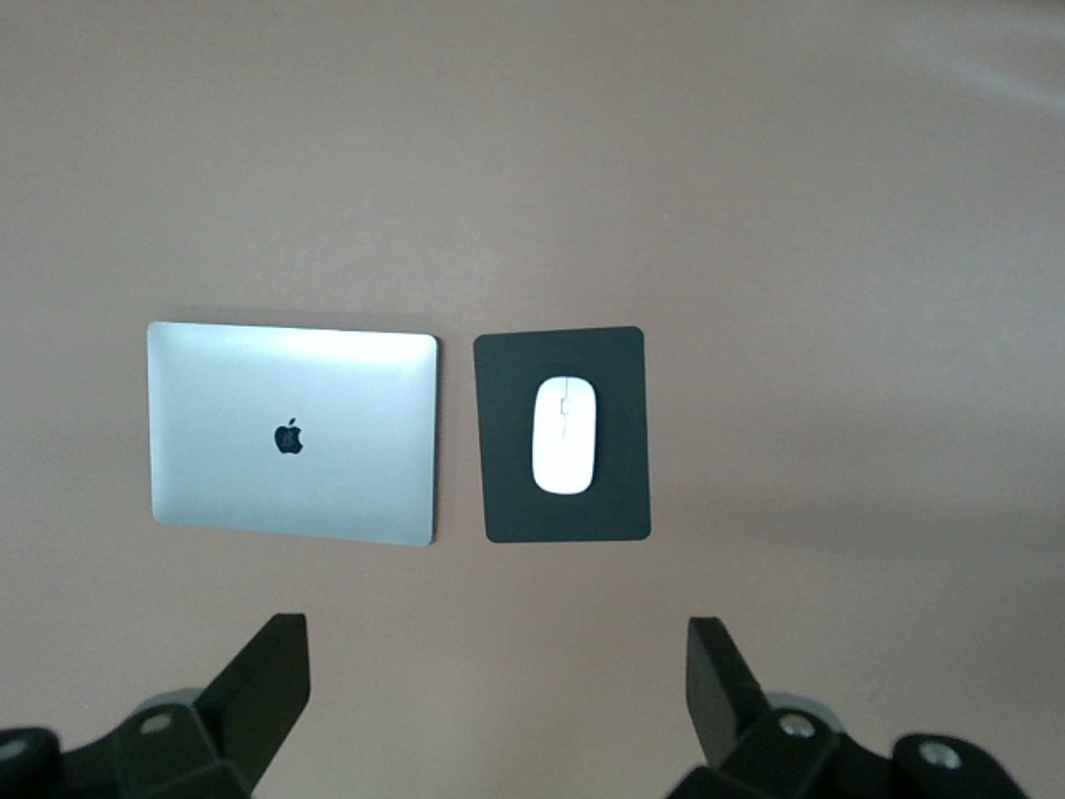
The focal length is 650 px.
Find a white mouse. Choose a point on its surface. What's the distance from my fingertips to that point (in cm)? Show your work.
Where the fingertips would meet: pixel (497, 650), depth ≈ 16.4 cm
White mouse: pixel (563, 420), depth ≈ 61.3 cm
Forward = object depth - fingertip depth = 61.3 - 16.4 = 44.9 cm
Right of the fingertips ≈ 3.4 cm
Down from the fingertips ≈ -4.9 cm
Distance = √(forward² + right² + down²) = √(44.9² + 3.4² + (-4.9)²) = 45.3 cm
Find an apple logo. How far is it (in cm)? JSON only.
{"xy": [287, 436], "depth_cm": 64.9}
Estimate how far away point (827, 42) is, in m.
0.568
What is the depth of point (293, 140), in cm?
62.4
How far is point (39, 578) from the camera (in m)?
0.705
